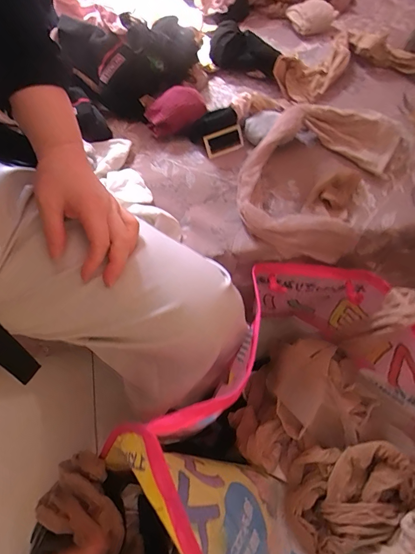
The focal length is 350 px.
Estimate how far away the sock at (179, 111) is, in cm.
52.8
